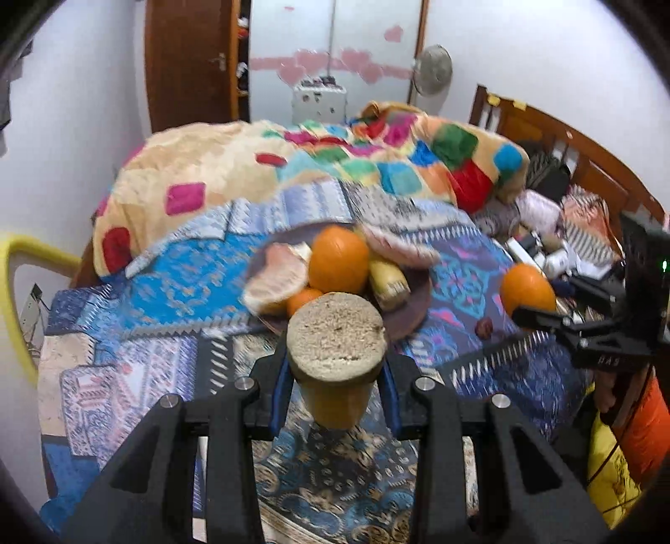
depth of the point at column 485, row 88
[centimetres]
Roughly 115.0 centimetres.

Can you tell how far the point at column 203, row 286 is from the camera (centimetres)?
Roughly 26.2 centimetres.

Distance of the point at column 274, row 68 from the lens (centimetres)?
Roughly 144.1 centimetres.

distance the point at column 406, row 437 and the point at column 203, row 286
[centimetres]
Roughly 26.4 centimetres.

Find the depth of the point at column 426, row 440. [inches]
Roughly 2.1 inches.

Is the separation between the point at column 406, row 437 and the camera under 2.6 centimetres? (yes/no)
No.

